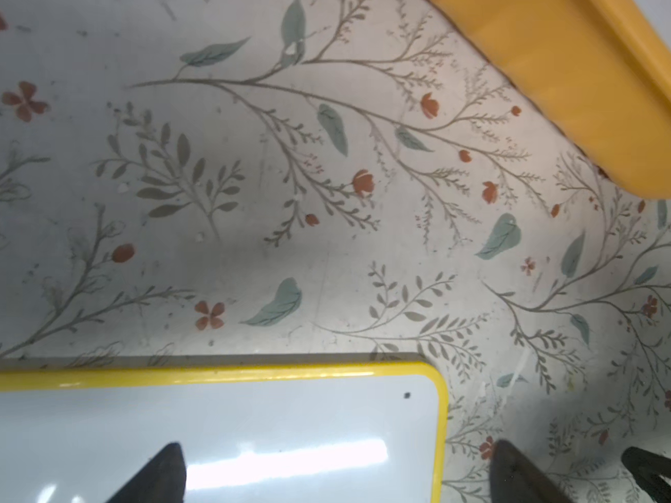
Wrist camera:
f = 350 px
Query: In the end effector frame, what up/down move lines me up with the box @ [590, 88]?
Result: Up by 8.3 cm
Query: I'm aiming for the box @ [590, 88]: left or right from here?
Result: Right
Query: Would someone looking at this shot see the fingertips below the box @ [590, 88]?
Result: Yes
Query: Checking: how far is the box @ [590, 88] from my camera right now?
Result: 15.7 cm
